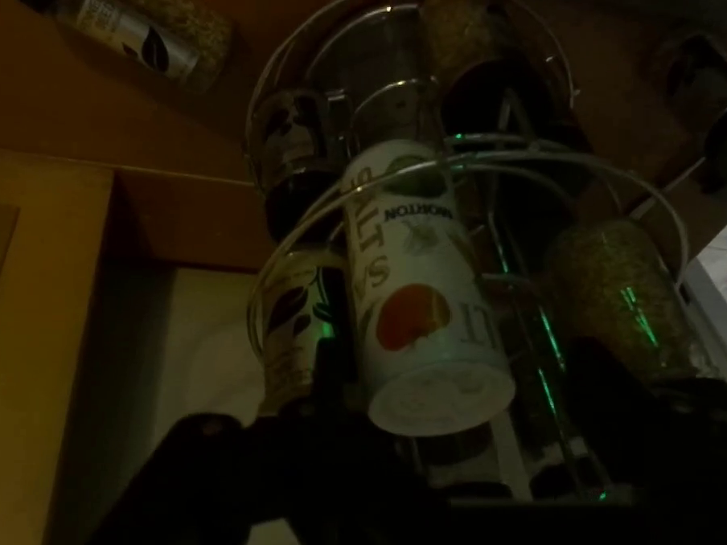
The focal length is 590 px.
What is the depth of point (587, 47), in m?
0.339
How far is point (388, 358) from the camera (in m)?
0.156
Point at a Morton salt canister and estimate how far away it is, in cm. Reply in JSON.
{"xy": [435, 376], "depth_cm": 15.2}
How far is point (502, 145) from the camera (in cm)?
20.8
